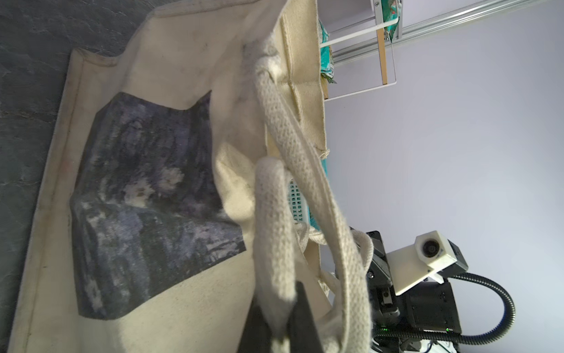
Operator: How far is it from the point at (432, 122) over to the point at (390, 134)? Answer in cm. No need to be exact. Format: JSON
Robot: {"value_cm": 12}
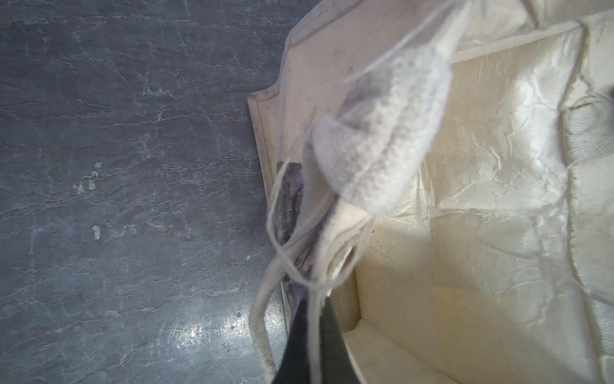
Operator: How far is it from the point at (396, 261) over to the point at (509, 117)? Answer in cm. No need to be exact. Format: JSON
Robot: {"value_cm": 19}
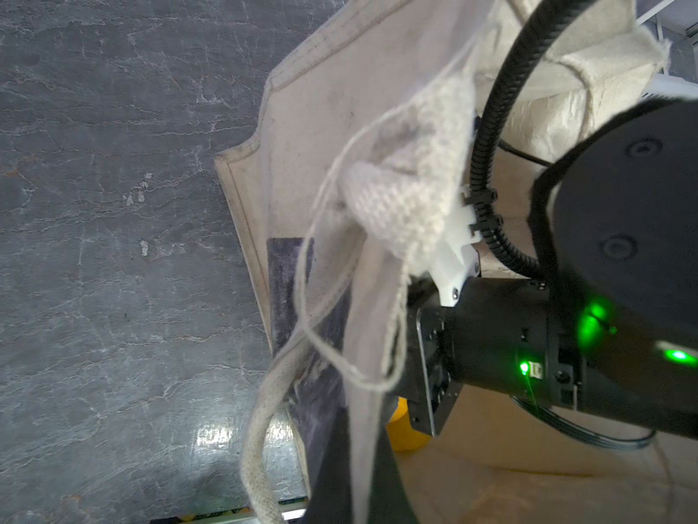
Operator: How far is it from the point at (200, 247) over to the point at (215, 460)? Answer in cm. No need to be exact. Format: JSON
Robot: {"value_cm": 20}
